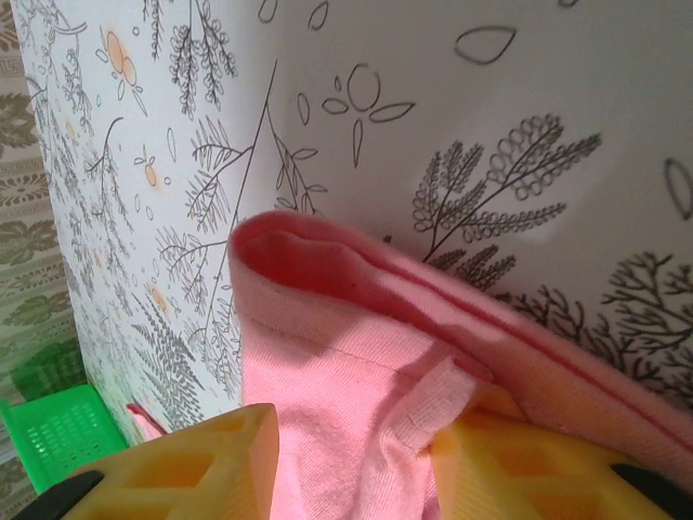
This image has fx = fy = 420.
<question>quick q: point (x=501, y=418) under 5 centimetres from the cam? Return a boolean.</question>
<answer>false</answer>
<question>Determine the additional camera distance of the basket at pixel (x=54, y=440) over point (x=283, y=64). In cm, please. Round it. Digits only.</question>
<answer>43</answer>
<question>From this vantage point, how far off is the pink shirt at pixel (x=325, y=326), in cm? Round it. Digits only.</question>
<answer>9</answer>
<question>How much is the distance from the pink shirt at pixel (x=325, y=326) to the basket at pixel (x=54, y=440), in cm? Round it. Digits only.</question>
<answer>60</answer>
<question>Distance of point (x=430, y=215) from the lens, in cm? Round it. Digits only.</question>
<answer>8</answer>
<question>For this image, determine the depth of point (x=158, y=137). In cm, please. Round it. Digits only.</question>
<answer>14</answer>
<question>What is the direct line distance between point (x=158, y=137) and point (x=416, y=385), in cm? Round it. Digits only.</question>
<answer>12</answer>
<question>Has point (x=416, y=385) got more than 19 centimetres of space between it and the camera? Return a boolean.</question>
<answer>false</answer>
